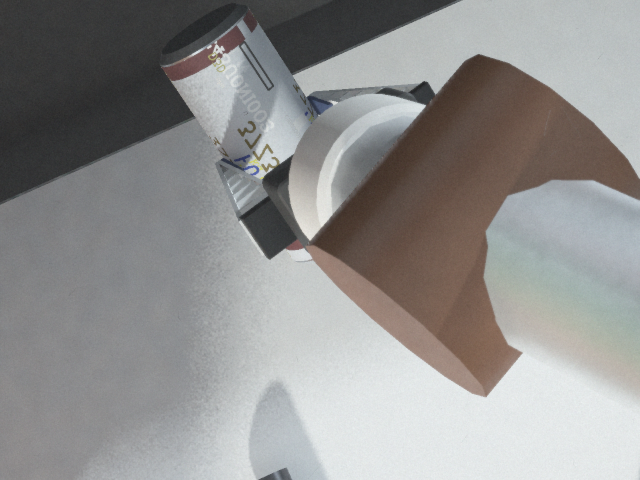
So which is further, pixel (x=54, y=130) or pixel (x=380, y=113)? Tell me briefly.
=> pixel (x=54, y=130)
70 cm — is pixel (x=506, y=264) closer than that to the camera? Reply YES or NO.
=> YES
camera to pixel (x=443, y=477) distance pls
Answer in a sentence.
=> Pixel (x=443, y=477) sits about 94.3 cm away.
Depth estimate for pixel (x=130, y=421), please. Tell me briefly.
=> About 95.0 cm from the camera.
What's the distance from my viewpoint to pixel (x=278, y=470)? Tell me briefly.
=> Approximately 92.1 cm.
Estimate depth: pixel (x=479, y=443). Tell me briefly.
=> About 94.6 cm from the camera.
